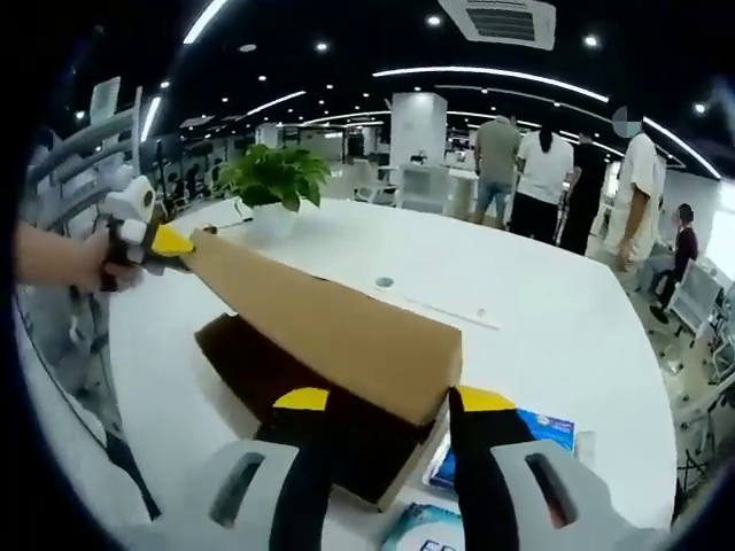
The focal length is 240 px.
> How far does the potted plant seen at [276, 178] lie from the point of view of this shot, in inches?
The camera is 23.7 inches from the potted plant seen at [276, 178].
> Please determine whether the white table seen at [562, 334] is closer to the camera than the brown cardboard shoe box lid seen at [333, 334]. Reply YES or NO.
NO
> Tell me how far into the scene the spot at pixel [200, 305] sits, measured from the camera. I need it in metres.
Approximately 0.420 metres.
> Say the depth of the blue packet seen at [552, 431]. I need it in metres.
Around 0.163 metres.
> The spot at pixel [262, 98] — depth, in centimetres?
The spot at pixel [262, 98] sits about 395.4 centimetres away.
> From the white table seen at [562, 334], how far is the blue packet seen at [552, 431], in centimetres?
Looks like 27.8 centimetres.
